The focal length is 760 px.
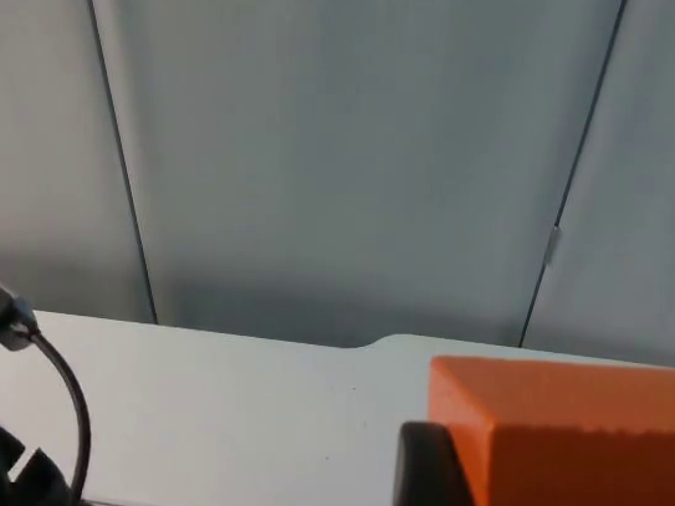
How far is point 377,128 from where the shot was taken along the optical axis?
640mm

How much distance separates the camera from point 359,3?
1.873 feet

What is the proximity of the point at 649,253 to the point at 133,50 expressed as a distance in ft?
1.562

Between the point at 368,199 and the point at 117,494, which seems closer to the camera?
the point at 117,494

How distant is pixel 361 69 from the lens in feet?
1.988

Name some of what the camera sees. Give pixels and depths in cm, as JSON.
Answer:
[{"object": "orange cube", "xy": [577, 454], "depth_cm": 9.3}]

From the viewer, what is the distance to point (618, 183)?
2.099 ft

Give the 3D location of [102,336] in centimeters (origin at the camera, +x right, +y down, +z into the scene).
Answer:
(-23.7, 8.4, 75.8)

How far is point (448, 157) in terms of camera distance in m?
0.649

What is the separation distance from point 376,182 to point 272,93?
120 millimetres

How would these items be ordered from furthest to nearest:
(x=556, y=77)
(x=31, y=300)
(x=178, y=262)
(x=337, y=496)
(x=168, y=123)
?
(x=31, y=300) → (x=178, y=262) → (x=168, y=123) → (x=337, y=496) → (x=556, y=77)

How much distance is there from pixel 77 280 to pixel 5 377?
0.497 feet

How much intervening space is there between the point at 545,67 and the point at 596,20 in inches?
1.88

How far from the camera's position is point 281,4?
582mm

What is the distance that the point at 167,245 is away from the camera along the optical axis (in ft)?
2.537

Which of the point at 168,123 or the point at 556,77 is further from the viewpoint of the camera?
the point at 168,123

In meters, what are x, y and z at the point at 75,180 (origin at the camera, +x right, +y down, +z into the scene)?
(-0.255, -0.070, 0.736)

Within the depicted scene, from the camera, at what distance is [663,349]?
75.7cm
